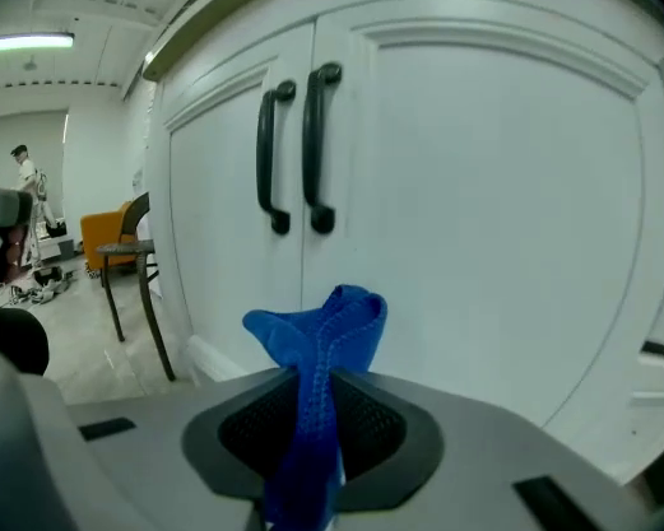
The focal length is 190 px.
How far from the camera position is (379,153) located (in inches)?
4.24

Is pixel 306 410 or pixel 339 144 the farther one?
pixel 339 144

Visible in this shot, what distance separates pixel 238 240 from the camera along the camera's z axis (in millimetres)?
178

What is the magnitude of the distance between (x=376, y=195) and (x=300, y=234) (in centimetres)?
6.3

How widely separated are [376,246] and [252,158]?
0.425 ft

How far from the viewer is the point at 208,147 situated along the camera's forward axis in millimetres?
169

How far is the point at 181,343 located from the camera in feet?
1.10

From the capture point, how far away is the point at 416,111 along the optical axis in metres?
0.09

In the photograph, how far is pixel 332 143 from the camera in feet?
0.38

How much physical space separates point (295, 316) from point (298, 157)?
4.44 inches

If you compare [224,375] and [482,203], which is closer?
[482,203]

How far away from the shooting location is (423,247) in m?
0.11

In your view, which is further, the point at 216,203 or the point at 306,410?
the point at 216,203

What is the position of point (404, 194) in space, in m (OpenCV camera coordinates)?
(0.043, -0.042, 0.108)

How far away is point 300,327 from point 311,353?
1.8 cm

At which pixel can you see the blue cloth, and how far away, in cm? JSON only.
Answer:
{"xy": [326, 335], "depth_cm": 11.5}

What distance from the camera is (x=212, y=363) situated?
281mm

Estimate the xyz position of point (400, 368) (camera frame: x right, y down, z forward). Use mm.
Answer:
(55, 80, 135)
